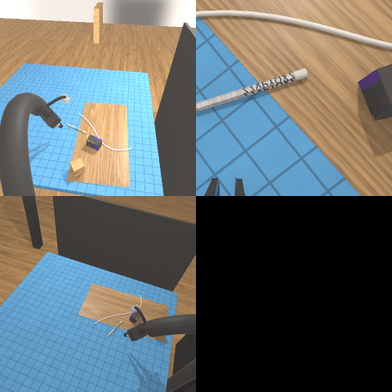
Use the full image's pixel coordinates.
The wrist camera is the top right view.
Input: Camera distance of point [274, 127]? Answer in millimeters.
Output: ~259 mm.
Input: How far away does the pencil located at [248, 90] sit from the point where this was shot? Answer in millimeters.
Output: ~254 mm.
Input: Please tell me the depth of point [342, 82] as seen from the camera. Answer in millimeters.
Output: ~274 mm.
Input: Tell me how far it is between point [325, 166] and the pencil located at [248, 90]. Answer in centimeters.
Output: ~11.3 cm.
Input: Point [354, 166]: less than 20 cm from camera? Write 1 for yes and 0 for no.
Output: 0
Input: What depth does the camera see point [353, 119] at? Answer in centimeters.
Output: ~26.8 cm.
